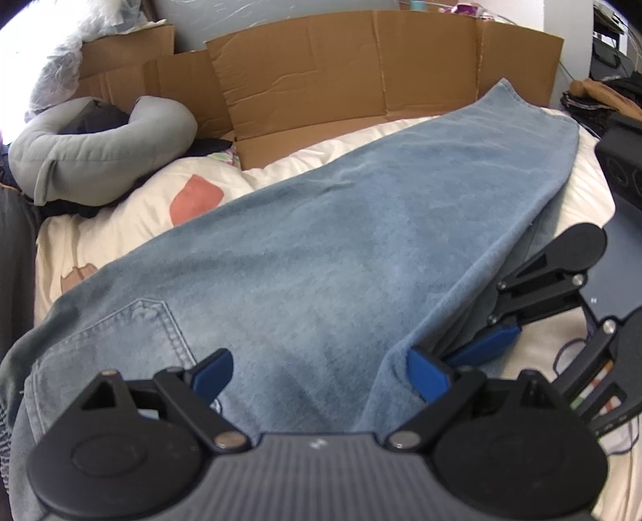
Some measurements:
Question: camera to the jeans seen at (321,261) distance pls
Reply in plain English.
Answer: The distance between the lens and the jeans seen at (321,261) is 25.8 centimetres.

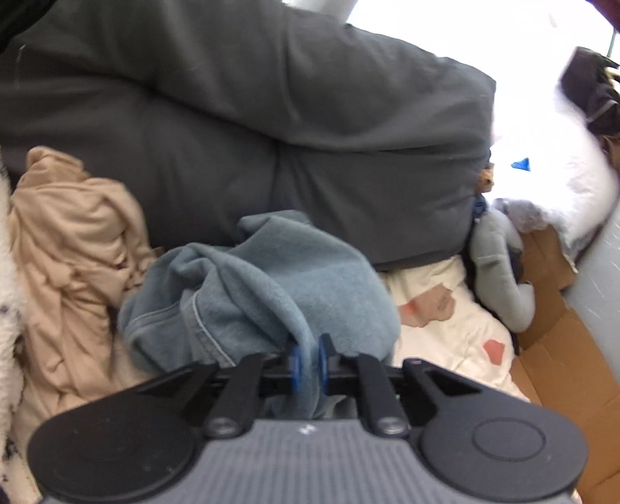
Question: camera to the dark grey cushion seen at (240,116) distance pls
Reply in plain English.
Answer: The distance between the lens and the dark grey cushion seen at (240,116) is 28.6 centimetres.

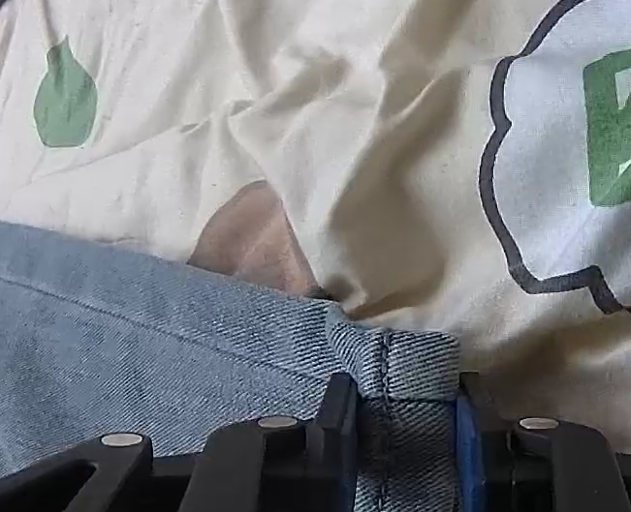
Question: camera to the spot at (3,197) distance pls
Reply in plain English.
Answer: The distance between the lens and the spot at (3,197) is 37.8 centimetres.

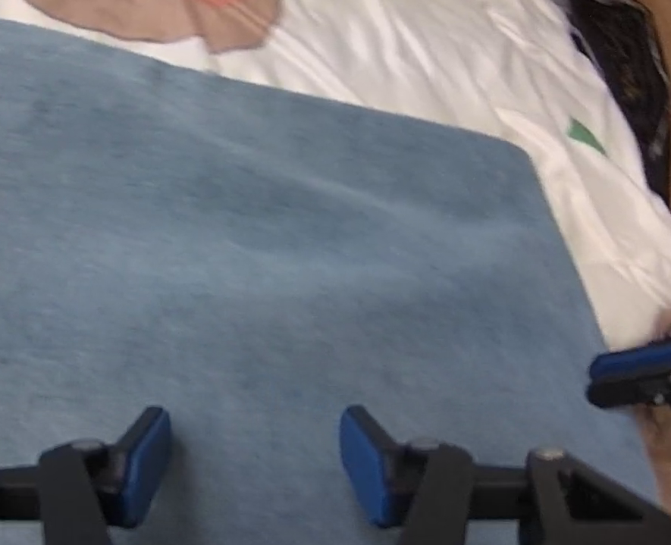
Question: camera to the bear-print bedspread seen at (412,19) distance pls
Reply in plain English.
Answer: The distance between the lens and the bear-print bedspread seen at (412,19) is 39.7 centimetres.

